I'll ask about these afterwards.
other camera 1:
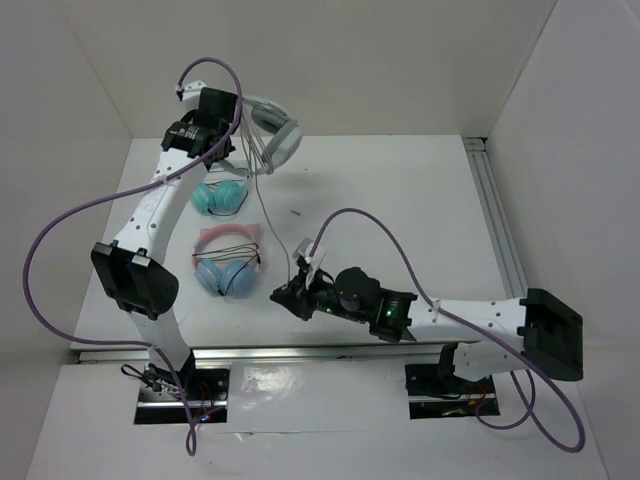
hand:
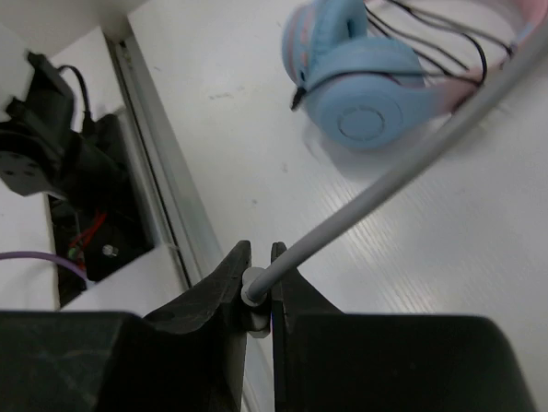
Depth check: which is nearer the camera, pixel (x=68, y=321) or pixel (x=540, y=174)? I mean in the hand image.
pixel (x=68, y=321)

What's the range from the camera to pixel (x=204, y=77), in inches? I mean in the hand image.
15.5 in

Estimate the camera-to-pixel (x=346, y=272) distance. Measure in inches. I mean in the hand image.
10.1 in

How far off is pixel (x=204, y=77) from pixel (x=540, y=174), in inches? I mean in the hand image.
12.7 in

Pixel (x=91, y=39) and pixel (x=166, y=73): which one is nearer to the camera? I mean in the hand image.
pixel (x=166, y=73)

